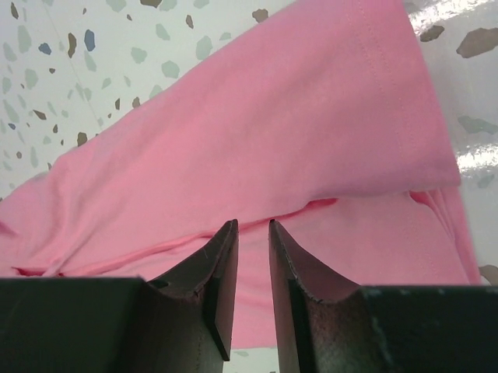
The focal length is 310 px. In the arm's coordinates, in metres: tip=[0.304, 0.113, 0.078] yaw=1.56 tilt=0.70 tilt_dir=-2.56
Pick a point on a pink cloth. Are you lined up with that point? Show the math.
Pink cloth: pixel (308, 124)
Going straight down, the gripper lands at: (289, 196)
Gap right in the image ≈ 0.011 m
Gap up in the image ≈ 0.045 m
Image right, in the arm's axes = (cos(yaw), sin(yaw)) = (cos(1.56), sin(1.56)) = (0.011, 1.000)
Image up, in the arm's axes = (-sin(yaw), cos(yaw)) = (-1.000, 0.011)
Move = gap right · image right + gap up · image up = 0.011 · (0.011, 1.000) + 0.045 · (-1.000, 0.011) = (-0.045, 0.011) m
New position = tip + move = (0.304, 0.113) + (-0.045, 0.011) = (0.259, 0.124) m
Distance to move = √((-0.045)² + 0.011²) = 0.046 m
Lined up (within 0.02 m)? 0.046 ≥ 0.02, so no
